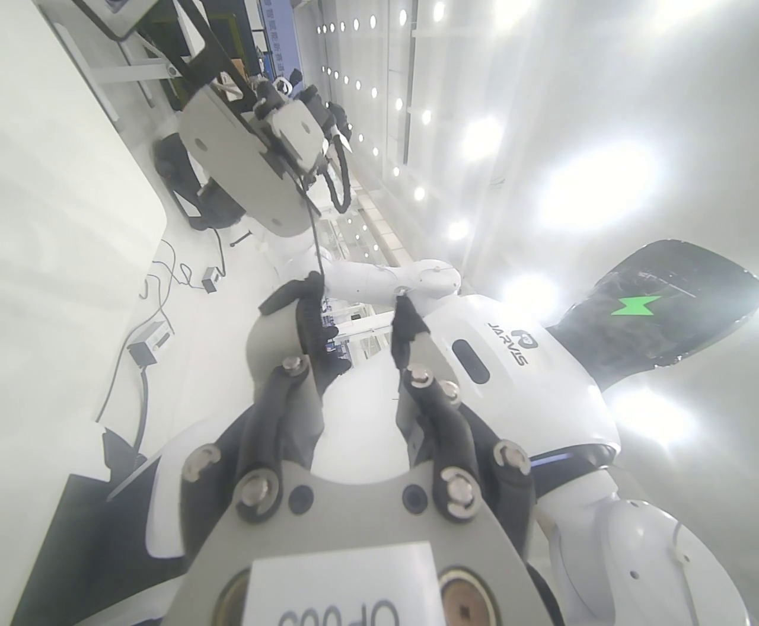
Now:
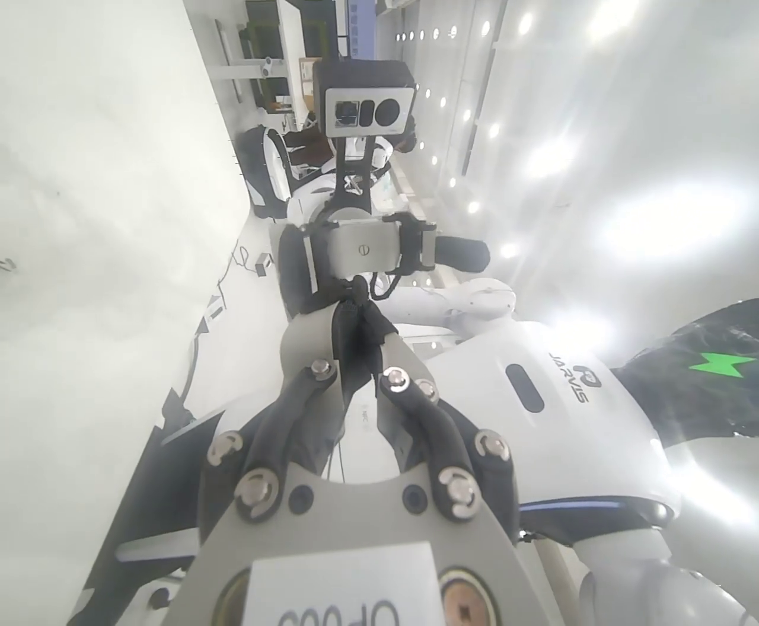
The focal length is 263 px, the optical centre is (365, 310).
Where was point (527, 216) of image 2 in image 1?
[469, 196]
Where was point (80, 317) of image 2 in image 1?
out of view
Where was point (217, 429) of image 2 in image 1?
[160, 470]
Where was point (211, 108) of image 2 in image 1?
[91, 108]
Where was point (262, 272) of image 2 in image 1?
[211, 288]
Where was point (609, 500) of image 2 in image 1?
[559, 453]
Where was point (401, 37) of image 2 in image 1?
[321, 29]
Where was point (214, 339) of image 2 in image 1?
[165, 369]
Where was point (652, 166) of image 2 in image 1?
[567, 138]
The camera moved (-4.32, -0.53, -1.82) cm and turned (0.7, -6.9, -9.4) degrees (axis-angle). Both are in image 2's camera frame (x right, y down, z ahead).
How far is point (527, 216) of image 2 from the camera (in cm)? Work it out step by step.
Same point in image 1: (469, 196)
Lens distortion: small
Without the rotation = (469, 196) rotated by (-0.7, 6.9, 9.4) degrees = (525, 215)
Disparity in x = 525 - 527 = -2 px, too small to triangulate
Depth ~ 452.9 cm
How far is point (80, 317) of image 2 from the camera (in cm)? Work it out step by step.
Same point in image 1: out of view, so can't triangulate
Depth ~ 24.6 cm
